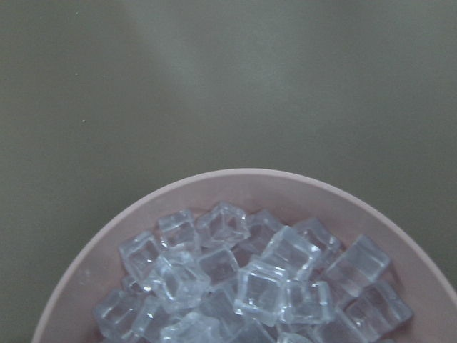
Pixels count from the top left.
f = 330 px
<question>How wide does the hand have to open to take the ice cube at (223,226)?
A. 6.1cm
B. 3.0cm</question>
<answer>B</answer>
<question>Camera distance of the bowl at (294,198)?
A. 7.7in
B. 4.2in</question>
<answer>A</answer>
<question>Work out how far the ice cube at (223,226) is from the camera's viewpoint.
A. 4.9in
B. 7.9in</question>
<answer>B</answer>
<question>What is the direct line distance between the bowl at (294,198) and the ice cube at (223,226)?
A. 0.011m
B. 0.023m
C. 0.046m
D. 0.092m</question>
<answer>C</answer>
